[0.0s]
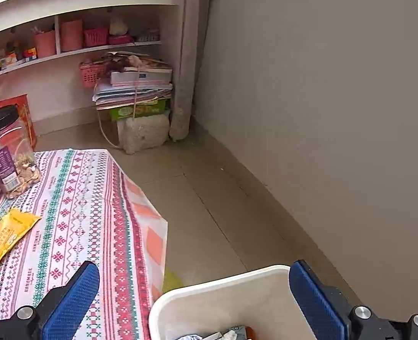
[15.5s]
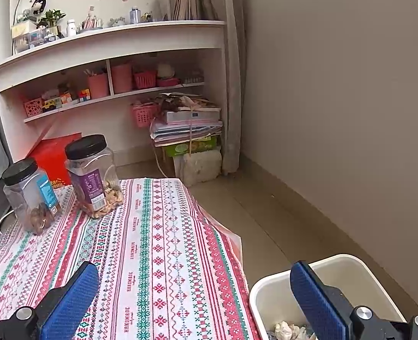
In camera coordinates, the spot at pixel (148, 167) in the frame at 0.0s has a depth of 916 millimeters.
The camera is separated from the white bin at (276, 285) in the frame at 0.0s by 318 millimeters.
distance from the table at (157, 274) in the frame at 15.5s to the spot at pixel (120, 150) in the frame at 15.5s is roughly 1131 millimeters
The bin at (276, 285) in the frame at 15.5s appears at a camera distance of 329 millimeters.
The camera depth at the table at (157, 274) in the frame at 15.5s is 343 millimeters.
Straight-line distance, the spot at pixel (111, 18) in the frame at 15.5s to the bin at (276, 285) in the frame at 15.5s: 1391 millimeters.
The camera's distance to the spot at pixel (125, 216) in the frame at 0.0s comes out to 370 millimeters.
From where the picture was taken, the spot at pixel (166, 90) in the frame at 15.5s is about 1191 millimeters away.
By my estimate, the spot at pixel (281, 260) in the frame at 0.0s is 624 millimeters from the camera.
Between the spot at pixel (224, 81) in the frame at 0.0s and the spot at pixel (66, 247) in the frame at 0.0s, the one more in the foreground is the spot at pixel (66, 247) in the frame at 0.0s.
